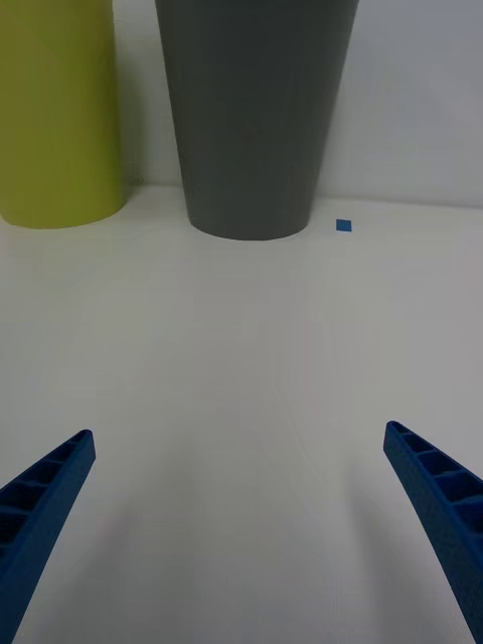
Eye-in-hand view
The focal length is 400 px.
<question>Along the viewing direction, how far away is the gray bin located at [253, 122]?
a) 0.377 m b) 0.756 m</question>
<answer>a</answer>
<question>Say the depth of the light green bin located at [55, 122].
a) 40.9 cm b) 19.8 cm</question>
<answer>a</answer>
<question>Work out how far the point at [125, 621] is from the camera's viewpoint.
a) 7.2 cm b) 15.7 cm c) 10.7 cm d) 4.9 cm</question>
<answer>b</answer>
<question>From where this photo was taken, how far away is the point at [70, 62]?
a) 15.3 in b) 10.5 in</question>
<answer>a</answer>
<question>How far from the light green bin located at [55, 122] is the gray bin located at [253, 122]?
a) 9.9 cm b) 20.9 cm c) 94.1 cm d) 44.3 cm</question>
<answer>b</answer>
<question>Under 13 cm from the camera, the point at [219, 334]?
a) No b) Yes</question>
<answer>a</answer>
